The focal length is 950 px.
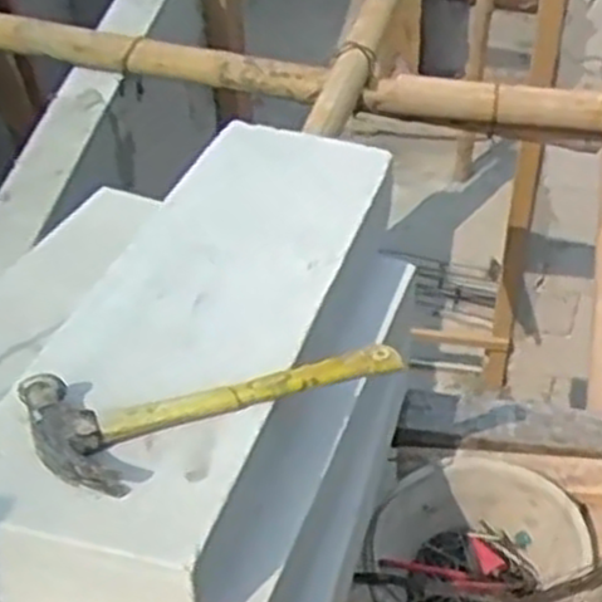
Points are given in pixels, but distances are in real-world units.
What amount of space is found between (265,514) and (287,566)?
0.057m

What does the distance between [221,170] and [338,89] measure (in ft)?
1.975

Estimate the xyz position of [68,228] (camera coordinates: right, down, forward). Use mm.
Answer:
(-245, -77, 1070)

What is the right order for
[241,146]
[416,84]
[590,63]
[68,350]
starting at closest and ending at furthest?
[68,350], [241,146], [416,84], [590,63]

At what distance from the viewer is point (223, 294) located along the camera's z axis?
88.0cm

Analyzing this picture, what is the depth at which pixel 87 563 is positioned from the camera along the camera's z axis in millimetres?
666

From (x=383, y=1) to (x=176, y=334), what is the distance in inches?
43.56

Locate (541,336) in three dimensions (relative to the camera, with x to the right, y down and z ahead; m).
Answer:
(0.727, 0.106, 2.807)

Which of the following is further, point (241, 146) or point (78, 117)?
point (78, 117)

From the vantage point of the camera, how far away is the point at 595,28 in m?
2.000

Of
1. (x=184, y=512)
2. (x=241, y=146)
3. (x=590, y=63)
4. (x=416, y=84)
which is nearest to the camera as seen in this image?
(x=184, y=512)

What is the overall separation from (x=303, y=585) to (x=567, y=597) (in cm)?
38.0

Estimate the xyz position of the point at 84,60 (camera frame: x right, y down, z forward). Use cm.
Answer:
(-39.6, -44.8, 187.6)

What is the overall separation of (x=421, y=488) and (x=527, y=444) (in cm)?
15.2

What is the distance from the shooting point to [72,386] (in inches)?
30.24

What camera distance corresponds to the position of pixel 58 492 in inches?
27.32

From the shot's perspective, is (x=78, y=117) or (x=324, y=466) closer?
(x=324, y=466)

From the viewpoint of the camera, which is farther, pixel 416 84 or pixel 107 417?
pixel 416 84

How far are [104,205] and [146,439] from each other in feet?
1.507

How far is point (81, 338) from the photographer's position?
81.6 cm

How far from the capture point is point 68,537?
66.1 centimetres

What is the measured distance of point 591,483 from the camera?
1140mm

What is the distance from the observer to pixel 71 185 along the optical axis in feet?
5.442
